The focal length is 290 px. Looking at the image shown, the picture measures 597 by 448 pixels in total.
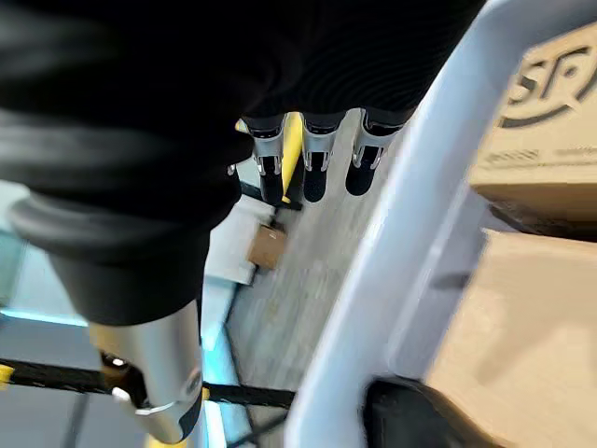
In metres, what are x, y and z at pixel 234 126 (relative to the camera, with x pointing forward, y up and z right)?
(0.058, 0.022, -0.010)

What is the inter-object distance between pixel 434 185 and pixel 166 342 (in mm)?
260

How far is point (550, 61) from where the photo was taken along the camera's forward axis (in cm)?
20.1

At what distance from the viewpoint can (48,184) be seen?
1.88 inches

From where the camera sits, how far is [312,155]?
0.161m

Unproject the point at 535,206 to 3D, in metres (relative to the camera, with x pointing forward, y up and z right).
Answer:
(0.224, 0.024, 0.191)

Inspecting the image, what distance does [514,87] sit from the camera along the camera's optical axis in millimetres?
221

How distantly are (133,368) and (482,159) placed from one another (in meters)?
0.264

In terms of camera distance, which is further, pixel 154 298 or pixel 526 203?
pixel 526 203

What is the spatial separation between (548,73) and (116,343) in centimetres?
29.4

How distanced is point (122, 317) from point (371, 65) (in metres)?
0.080

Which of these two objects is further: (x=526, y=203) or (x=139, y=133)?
(x=526, y=203)

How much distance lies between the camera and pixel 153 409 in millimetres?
81

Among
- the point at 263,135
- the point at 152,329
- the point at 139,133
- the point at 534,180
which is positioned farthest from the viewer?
the point at 534,180

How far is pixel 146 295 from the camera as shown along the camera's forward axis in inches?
2.46

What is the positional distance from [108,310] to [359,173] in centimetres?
13.5

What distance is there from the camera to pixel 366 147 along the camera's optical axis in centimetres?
14.1

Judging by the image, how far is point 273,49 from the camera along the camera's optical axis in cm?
5.2

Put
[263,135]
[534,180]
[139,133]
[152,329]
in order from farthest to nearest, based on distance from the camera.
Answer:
[534,180]
[263,135]
[152,329]
[139,133]

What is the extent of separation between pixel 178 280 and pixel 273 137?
0.332 ft

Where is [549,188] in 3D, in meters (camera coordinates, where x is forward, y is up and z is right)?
(0.194, 0.033, 0.175)

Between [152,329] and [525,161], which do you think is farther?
[525,161]

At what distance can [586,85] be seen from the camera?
18.1 centimetres
